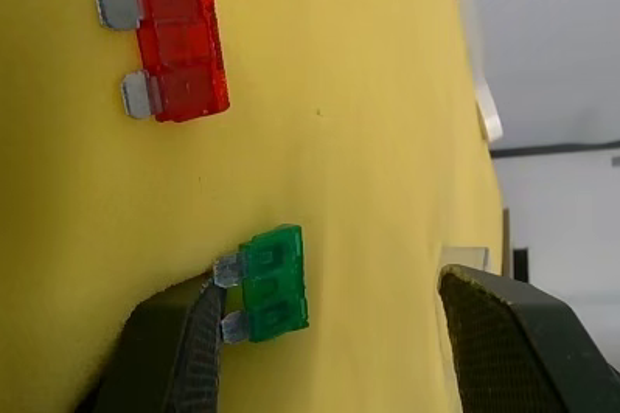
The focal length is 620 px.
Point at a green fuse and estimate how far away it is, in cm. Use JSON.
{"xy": [269, 283], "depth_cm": 10.1}
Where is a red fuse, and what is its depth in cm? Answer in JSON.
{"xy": [174, 41], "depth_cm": 8.3}
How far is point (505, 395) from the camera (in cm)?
7.2
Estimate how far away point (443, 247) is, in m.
0.290
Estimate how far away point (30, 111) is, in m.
0.067
